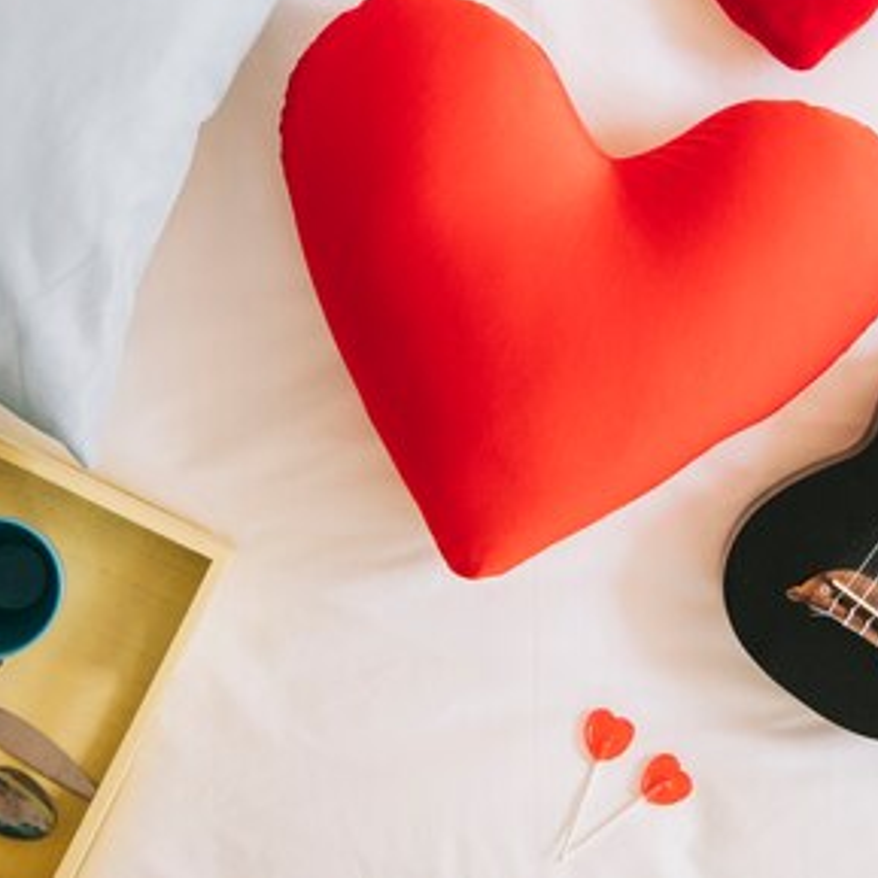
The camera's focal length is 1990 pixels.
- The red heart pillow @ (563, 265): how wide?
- Side to side, the width of the red heart pillow @ (563, 265) is about 320mm.
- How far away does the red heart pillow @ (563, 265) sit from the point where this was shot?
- The red heart pillow @ (563, 265) has a depth from the camera of 1097mm.
